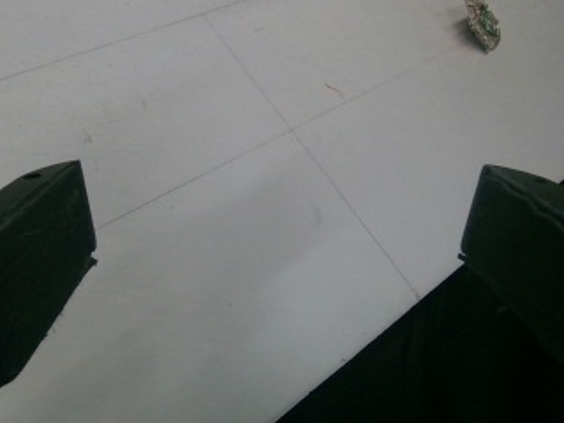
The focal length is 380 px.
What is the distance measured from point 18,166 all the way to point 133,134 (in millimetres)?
52

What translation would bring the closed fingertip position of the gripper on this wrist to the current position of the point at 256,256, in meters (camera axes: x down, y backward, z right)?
(0.025, -0.067, -0.008)

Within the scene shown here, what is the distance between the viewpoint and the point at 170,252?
0.541 feet

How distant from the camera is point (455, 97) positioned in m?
0.250

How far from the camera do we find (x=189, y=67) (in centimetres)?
20.6

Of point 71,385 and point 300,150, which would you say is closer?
point 71,385

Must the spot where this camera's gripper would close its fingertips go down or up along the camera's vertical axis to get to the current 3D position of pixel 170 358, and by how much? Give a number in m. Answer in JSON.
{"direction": "down", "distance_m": 0.063}

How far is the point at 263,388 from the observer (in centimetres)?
15.4

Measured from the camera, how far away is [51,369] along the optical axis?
5.35 inches

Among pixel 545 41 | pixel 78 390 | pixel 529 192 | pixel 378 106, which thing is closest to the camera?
pixel 529 192

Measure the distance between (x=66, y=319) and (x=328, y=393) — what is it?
0.111 m

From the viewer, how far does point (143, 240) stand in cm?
16.4

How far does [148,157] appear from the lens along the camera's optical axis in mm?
180

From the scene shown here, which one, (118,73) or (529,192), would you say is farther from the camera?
(118,73)

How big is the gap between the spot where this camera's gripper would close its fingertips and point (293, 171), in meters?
0.092

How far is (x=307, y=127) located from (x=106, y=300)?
0.133 m

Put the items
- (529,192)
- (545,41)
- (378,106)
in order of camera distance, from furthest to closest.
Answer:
1. (545,41)
2. (378,106)
3. (529,192)

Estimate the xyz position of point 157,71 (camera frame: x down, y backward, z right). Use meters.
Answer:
(-0.075, -0.200, -0.067)

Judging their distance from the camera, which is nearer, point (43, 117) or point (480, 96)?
point (43, 117)

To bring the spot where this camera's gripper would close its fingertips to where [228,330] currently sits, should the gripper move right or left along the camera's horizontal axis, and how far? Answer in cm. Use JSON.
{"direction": "left", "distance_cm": 1.9}

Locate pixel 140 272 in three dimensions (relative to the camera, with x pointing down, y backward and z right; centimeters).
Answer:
(2.6, -15.8, -6.0)

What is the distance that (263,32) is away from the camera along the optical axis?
0.230 m

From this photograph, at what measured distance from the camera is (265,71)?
8.61 inches

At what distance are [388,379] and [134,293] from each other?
116 millimetres

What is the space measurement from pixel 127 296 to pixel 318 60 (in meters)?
0.171

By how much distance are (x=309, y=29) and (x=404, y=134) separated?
8.9 cm

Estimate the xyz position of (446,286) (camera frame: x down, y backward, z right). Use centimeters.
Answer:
(3.7, -19.7, 8.1)
